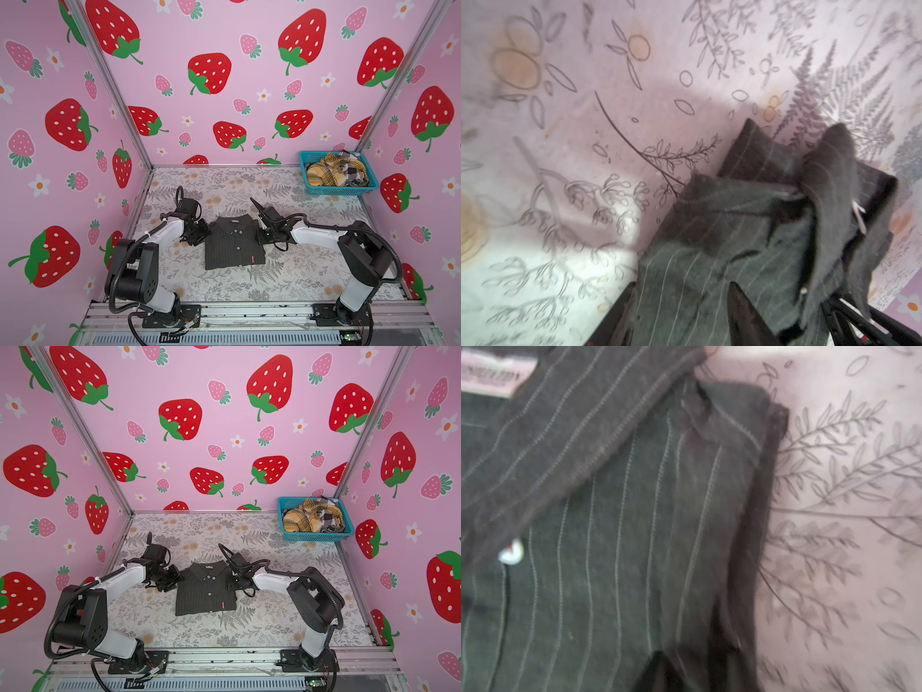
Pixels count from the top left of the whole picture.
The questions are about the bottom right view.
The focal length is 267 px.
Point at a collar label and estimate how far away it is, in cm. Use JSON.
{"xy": [481, 373], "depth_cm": 11.1}
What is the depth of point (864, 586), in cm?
9.3
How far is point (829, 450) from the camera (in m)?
0.094
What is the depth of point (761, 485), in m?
0.099
